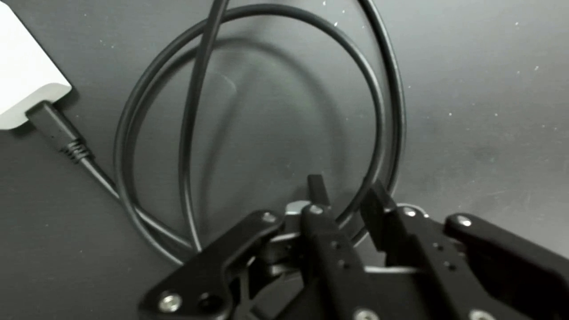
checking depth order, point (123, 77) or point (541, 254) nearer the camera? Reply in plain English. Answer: Looking at point (123, 77) and point (541, 254), the camera sits closer to point (541, 254).
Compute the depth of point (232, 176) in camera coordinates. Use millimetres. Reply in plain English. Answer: Measured from the camera, point (232, 176) is 184 millimeters away.
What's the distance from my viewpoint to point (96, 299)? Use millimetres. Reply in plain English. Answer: Point (96, 299) has a depth from the camera of 181 millimeters.
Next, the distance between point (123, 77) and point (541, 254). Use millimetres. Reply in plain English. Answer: As the crow flies, point (123, 77) to point (541, 254) is 195 millimeters.
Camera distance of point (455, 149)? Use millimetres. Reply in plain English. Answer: The distance from the camera to point (455, 149) comes out to 198 millimeters.
